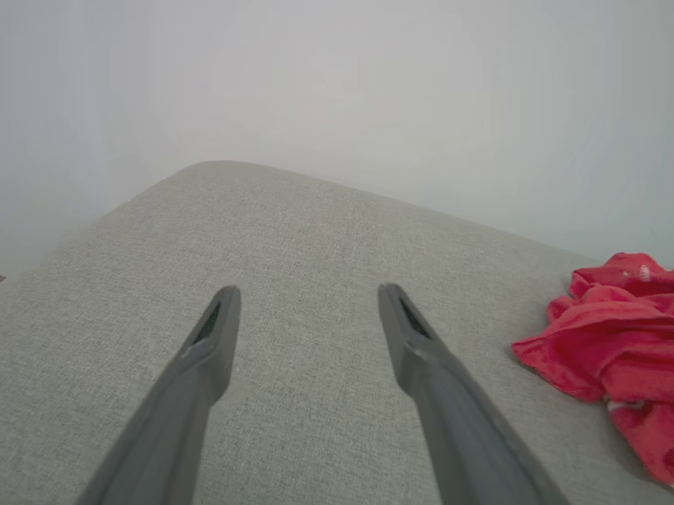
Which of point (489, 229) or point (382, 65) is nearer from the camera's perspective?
point (489, 229)

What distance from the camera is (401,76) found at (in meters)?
0.519

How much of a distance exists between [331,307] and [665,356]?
0.705 feet

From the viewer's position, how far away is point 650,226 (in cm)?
60.1

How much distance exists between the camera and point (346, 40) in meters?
0.501

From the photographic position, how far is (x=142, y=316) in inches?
9.32

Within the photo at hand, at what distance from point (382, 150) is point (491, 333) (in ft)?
1.285

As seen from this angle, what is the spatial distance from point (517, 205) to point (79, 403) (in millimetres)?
646

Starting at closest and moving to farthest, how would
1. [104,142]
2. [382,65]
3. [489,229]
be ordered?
1. [489,229]
2. [382,65]
3. [104,142]

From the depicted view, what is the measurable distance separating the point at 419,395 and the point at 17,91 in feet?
2.505

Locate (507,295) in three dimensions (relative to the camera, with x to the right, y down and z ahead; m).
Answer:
(0.151, 0.038, 0.316)

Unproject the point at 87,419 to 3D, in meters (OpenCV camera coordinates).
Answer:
(-0.143, 0.097, 0.185)

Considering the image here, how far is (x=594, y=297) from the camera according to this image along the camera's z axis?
10.09 inches

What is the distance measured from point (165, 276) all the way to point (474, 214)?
530 mm

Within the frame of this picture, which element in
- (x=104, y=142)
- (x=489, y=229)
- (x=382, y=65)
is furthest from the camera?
(x=104, y=142)

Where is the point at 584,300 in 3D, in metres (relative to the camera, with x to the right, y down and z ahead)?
(0.179, 0.035, 0.258)

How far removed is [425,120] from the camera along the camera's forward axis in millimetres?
549

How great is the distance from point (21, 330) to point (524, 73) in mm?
642

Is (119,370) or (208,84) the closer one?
(119,370)

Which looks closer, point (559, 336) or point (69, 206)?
point (559, 336)

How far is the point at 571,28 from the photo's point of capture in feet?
1.508

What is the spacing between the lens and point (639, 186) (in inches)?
22.29

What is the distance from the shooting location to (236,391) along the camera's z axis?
21.1 centimetres
